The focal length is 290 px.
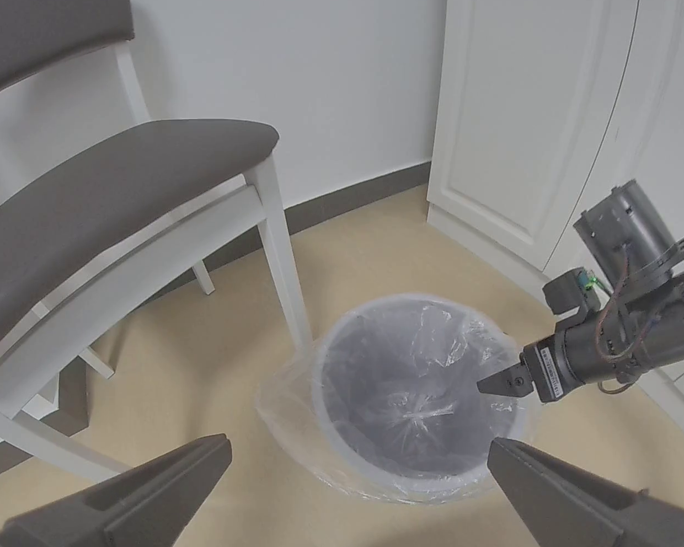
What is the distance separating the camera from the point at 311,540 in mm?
319

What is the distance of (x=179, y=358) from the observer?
58.1 cm

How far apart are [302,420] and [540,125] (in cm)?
65.6

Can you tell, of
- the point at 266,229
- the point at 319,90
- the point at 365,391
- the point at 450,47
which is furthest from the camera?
the point at 319,90

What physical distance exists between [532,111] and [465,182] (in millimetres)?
257

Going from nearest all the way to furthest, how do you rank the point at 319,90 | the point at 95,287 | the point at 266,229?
1. the point at 95,287
2. the point at 266,229
3. the point at 319,90

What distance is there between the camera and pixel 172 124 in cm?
34.2

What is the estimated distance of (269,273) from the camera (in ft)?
2.533

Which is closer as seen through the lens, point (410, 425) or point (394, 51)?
point (410, 425)

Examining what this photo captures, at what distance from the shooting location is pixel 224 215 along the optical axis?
26.7 cm

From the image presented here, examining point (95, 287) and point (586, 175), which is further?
point (586, 175)

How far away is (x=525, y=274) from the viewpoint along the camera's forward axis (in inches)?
25.64

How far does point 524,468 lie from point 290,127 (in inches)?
31.69

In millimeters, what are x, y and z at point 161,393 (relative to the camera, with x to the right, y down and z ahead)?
(-388, 246, 514)

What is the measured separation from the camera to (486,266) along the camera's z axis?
749 millimetres

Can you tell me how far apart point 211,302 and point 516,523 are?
2.647 ft

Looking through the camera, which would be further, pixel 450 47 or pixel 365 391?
pixel 450 47

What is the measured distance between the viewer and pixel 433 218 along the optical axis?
88.2 cm

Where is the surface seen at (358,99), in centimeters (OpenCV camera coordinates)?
(4.3, -50.4, 76.0)

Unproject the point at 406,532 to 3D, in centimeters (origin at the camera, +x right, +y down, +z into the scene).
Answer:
(9.4, 38.9, 31.8)

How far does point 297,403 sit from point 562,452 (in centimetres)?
49.7

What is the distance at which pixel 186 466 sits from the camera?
0.065m

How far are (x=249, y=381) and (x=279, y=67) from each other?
70.9 centimetres
